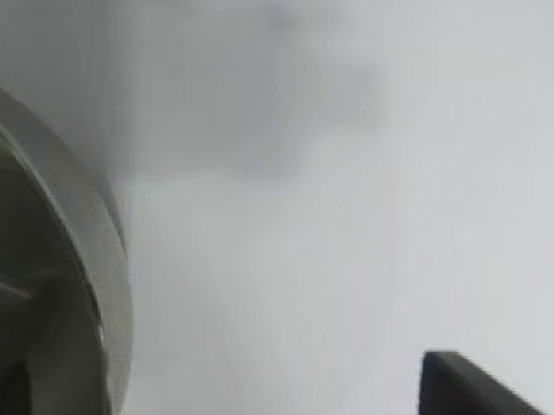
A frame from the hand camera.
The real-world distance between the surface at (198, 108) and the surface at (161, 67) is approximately 2.2 centimetres.
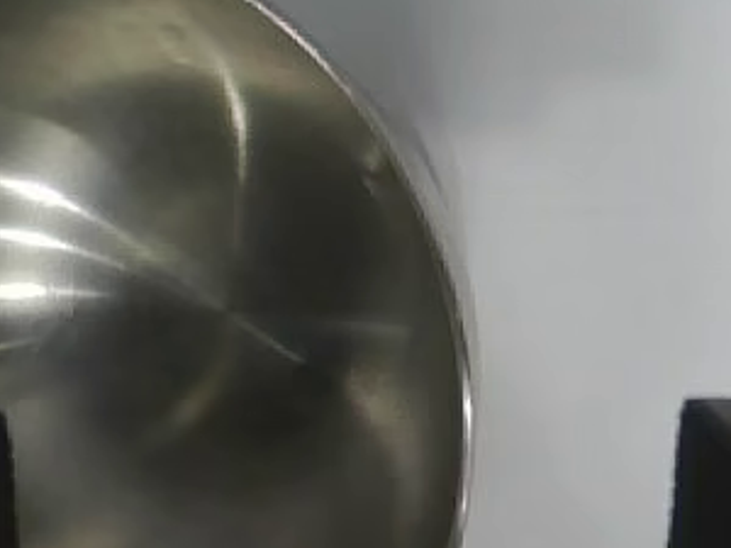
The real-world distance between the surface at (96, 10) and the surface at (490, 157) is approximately 11.5 centimetres.
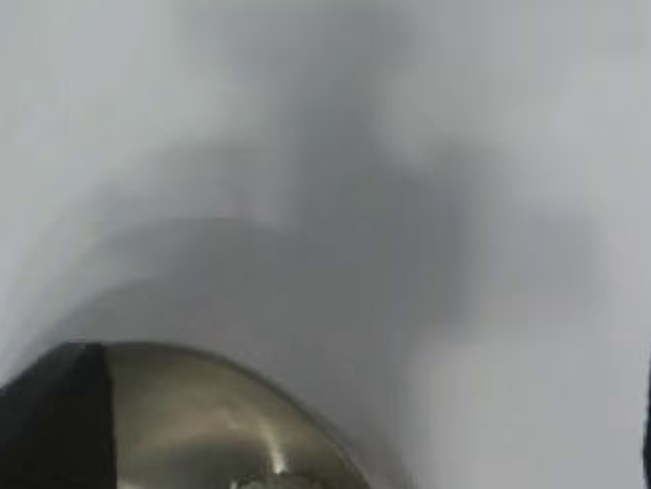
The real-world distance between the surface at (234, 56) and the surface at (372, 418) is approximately 16.9 centimetres.
